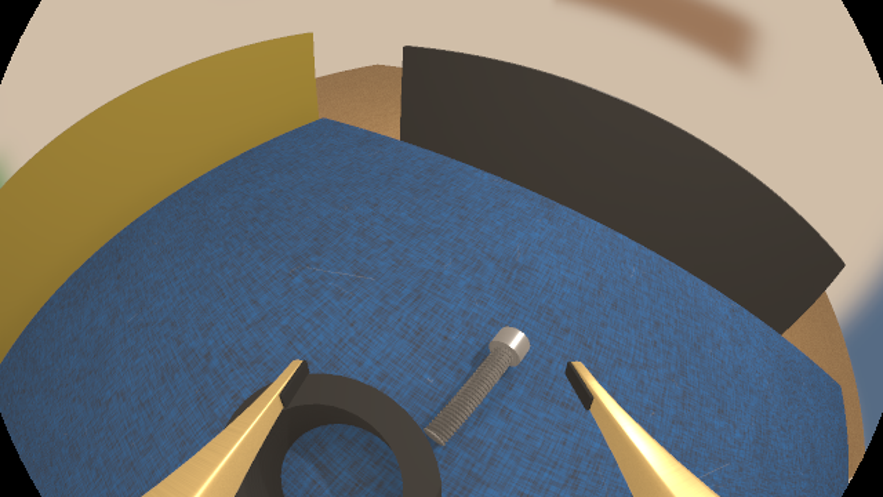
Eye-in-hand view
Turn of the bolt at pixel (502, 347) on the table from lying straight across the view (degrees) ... 50
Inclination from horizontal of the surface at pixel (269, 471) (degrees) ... 90
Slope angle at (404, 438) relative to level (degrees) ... 0
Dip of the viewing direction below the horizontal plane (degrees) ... 44
